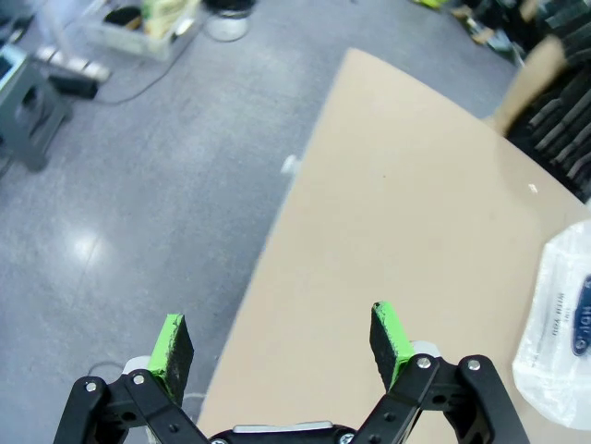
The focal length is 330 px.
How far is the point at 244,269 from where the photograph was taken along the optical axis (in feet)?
4.386

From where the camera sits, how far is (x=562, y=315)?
18.87 inches

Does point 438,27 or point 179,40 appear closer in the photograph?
point 179,40

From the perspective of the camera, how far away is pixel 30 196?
123.5 cm

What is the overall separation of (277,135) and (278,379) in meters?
1.266

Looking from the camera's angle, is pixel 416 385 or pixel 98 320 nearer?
pixel 416 385

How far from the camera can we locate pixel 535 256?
0.494 m

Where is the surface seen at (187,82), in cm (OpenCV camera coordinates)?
(-48.6, -70.7, 146.9)

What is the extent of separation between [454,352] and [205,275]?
105.3 cm

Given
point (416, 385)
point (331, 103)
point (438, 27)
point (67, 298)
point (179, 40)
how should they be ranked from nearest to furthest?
point (416, 385), point (331, 103), point (67, 298), point (179, 40), point (438, 27)

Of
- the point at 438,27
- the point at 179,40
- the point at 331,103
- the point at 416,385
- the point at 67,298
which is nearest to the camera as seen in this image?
the point at 416,385

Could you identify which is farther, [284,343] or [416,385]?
[284,343]

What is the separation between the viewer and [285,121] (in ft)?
4.944

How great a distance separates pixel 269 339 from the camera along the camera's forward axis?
38.4 cm

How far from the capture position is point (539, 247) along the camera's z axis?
50.2 centimetres

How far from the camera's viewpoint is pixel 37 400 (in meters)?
1.048

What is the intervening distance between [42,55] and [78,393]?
2065 mm

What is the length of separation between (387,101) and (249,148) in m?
1.023

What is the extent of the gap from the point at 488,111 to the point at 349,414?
2.121 m

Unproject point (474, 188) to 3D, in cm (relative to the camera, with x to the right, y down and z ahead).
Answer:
(30.7, -6.8, 49.2)

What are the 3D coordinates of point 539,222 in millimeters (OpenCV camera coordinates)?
(480, -13, 514)

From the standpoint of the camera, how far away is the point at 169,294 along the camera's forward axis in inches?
49.88

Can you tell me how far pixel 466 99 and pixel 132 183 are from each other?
6.377 feet
